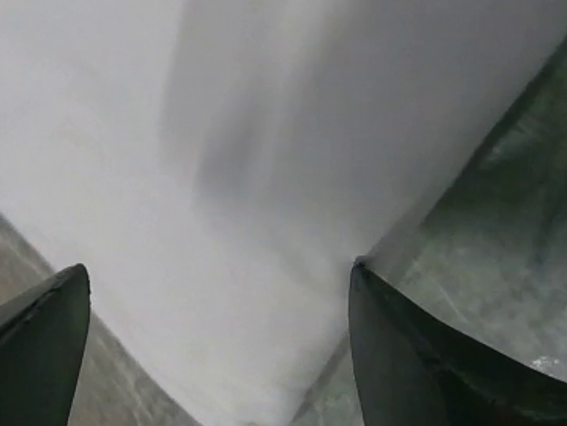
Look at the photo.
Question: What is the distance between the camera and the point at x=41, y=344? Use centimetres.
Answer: Somewhere near 11 cm.

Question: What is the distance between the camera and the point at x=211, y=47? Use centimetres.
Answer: Somewhere near 14 cm.

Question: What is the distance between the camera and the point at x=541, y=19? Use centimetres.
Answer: Somewhere near 11 cm.

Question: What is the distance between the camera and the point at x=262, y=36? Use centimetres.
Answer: Somewhere near 13 cm.

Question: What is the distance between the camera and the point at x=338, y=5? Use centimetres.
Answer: Somewhere near 12 cm.

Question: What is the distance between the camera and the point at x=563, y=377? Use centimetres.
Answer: Somewhere near 16 cm.

